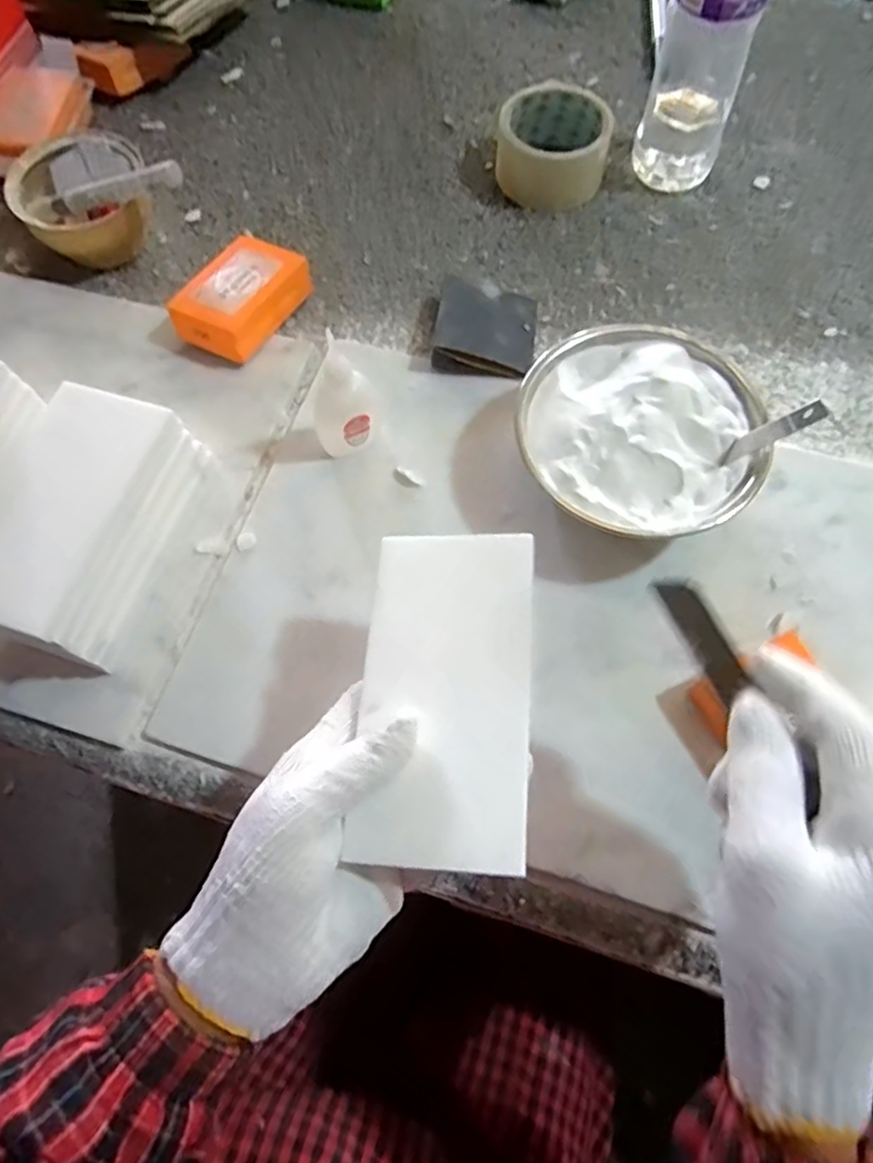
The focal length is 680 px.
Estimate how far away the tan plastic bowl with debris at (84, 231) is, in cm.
52.3
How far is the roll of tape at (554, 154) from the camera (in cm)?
54.8
